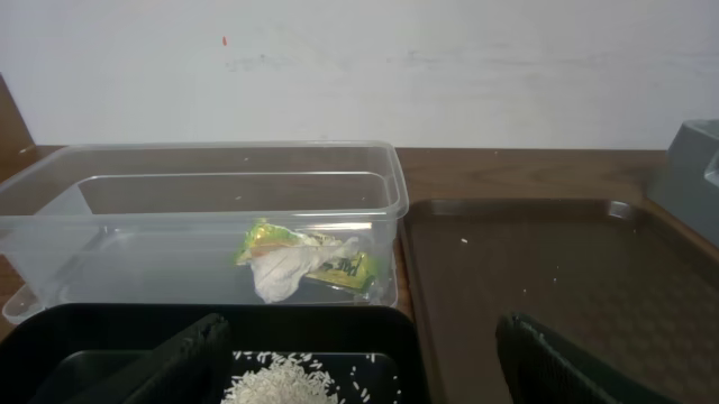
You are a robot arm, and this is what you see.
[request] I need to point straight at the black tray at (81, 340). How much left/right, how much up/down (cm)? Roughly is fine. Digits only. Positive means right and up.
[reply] [-21, -14]
